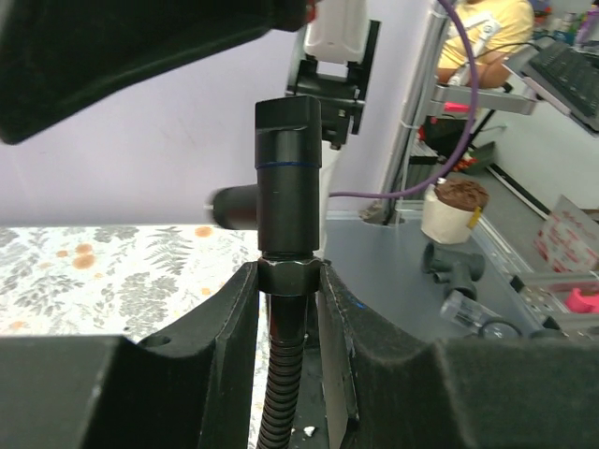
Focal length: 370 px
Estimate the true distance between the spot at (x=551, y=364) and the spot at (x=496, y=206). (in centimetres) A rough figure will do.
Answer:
292 cm
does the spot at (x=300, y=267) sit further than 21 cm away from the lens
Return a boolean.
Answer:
false
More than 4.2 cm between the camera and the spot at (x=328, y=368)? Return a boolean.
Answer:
true
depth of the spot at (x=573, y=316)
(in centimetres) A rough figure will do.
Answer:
67 cm
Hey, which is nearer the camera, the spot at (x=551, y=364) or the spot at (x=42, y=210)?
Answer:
the spot at (x=551, y=364)
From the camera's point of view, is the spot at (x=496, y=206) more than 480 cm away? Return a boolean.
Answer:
false
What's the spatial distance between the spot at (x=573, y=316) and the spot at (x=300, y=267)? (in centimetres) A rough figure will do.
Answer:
76 cm
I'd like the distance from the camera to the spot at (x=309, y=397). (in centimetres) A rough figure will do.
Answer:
53 cm
